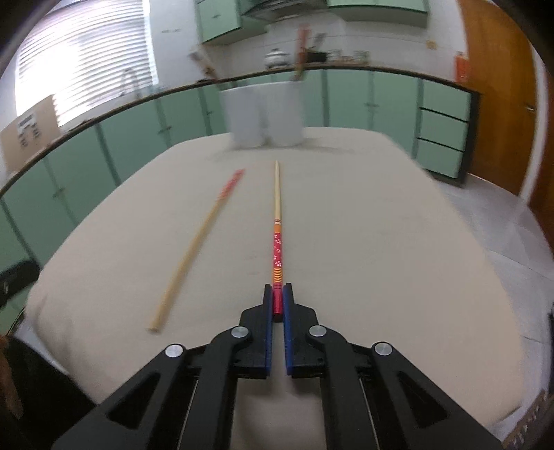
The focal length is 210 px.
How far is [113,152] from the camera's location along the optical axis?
3.455ft

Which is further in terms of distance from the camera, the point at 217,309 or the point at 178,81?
the point at 178,81

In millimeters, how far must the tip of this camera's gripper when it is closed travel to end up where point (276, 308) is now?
15

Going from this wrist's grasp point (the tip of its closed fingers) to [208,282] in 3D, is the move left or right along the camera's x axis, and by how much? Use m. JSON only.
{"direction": "left", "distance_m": 0.049}

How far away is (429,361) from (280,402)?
0.083 meters

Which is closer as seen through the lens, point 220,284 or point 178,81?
point 220,284

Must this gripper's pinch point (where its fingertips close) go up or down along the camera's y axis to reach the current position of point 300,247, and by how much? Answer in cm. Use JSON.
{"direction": "up", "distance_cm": 2.8}

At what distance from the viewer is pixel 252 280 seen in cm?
14.0

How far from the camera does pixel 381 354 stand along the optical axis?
6.1 centimetres

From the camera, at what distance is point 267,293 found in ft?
0.377

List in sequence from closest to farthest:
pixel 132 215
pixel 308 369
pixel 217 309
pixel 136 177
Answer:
pixel 308 369, pixel 217 309, pixel 132 215, pixel 136 177

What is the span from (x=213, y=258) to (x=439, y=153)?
1.695 meters

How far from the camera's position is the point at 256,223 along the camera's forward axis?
188 mm

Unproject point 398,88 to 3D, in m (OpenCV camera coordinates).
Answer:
(0.844, -1.026, 1.029)

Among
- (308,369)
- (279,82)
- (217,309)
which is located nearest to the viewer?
(308,369)

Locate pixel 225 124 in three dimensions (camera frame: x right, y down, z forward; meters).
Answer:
(-0.503, -1.093, 1.838)

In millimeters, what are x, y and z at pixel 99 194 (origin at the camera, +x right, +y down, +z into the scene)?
(-1231, -283, 1065)

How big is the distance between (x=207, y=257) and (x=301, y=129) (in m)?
0.300

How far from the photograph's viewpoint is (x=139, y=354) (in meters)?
0.098

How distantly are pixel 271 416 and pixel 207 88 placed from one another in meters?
2.094

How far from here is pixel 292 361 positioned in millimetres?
65

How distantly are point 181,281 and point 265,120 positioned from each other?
1.071 feet

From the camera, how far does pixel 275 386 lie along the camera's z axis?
3.37 inches

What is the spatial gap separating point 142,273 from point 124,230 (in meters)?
0.098

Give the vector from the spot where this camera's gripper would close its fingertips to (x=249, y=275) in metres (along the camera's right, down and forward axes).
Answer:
(-0.020, -0.009, 0.014)

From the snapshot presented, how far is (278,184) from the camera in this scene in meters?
0.236
